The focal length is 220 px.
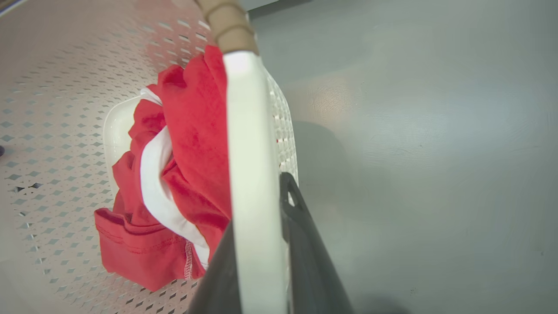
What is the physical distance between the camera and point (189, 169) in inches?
5.09

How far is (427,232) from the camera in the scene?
167 mm

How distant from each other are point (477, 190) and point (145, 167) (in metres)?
0.23

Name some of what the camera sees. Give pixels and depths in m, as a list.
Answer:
- floor (435, 130): 0.160 m

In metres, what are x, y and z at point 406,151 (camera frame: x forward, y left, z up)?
(0.168, -0.101, 0.018)

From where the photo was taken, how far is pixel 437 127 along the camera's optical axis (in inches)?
6.27

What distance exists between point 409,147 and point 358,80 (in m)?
0.07

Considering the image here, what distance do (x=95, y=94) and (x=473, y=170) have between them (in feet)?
1.13

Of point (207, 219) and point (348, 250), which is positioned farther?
point (348, 250)

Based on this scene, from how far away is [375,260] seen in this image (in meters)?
0.18

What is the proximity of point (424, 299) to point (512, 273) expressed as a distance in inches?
2.56

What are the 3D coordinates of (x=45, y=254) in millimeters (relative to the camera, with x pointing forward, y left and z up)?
(191, 221, -77)

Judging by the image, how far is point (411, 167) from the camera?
0.552ft

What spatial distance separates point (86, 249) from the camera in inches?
8.50

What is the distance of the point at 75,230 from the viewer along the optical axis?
0.21m

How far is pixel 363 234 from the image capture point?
185 mm

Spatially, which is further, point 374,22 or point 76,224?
point 76,224
